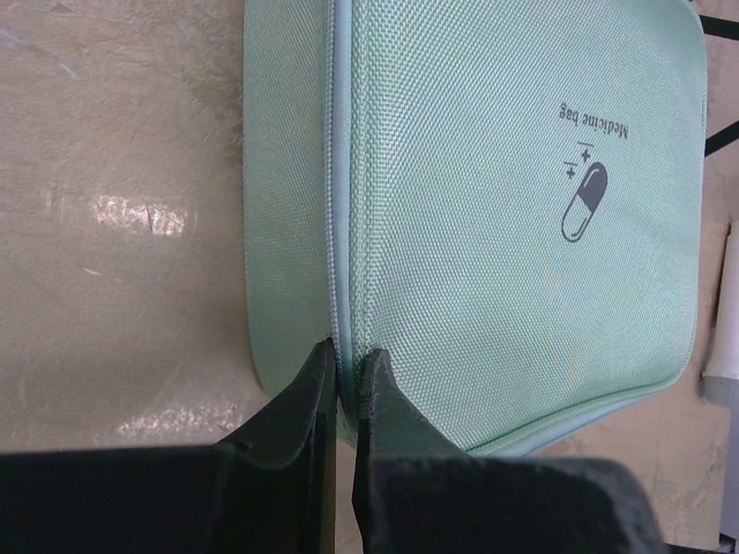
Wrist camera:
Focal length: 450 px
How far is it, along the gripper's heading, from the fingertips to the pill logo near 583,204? 7.8 cm.
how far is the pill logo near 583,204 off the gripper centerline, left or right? 10.2 cm to the right.
